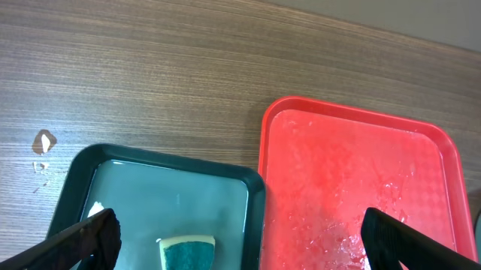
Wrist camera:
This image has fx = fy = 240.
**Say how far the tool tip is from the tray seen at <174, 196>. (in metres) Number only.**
0.190

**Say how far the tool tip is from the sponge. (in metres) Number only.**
0.162

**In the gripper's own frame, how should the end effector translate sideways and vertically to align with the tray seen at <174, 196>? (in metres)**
left 0.072 / down 0.106

